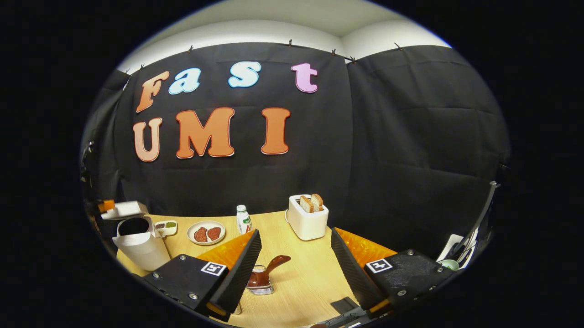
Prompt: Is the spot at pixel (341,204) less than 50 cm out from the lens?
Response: no

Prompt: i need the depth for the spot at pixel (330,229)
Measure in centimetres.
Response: 61.2 cm

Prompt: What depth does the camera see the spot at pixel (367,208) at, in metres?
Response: 0.833 m

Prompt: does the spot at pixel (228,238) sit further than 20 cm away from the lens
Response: yes

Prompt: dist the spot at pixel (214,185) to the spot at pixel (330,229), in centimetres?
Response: 68.5 cm

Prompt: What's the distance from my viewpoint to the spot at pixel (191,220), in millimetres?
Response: 643 mm

